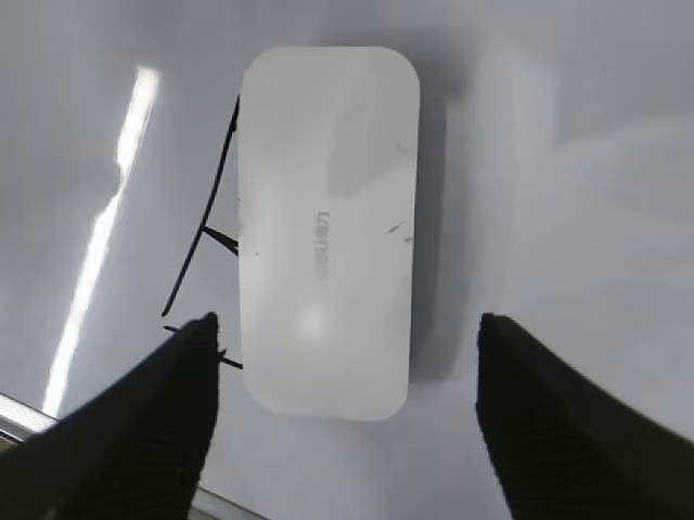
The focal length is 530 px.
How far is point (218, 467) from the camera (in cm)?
23.8
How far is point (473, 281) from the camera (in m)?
0.21
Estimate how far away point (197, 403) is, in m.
0.11
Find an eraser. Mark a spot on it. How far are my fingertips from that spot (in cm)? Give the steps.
Where the fingertips would meet: pixel (344, 351), depth ≈ 12.1 cm
Eraser: pixel (328, 230), depth ≈ 17.6 cm
Ahead = object depth - fingertip depth = 17.6 - 12.1 = 5.5 cm
Right of the fingertips ≈ -0.6 cm
Down from the fingertips ≈ -2.9 cm
Total distance = √(ahead² + right² + down²) = √(5.5² + (-0.6)² + (-2.9)²) = 6.2 cm
